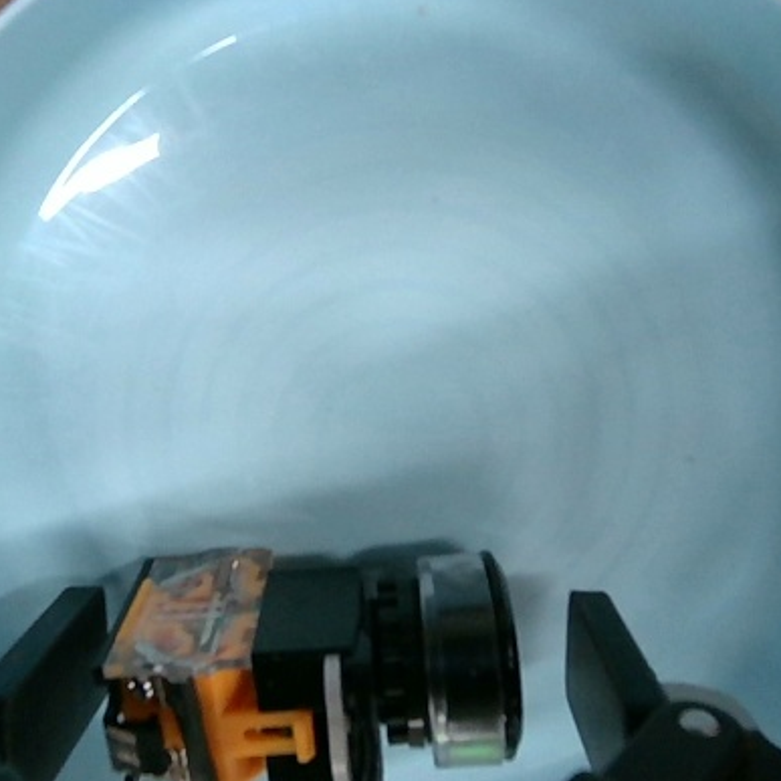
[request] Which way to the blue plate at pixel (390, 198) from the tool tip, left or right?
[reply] right
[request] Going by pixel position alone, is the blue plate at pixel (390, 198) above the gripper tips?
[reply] yes
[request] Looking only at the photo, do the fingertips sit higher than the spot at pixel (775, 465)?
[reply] no
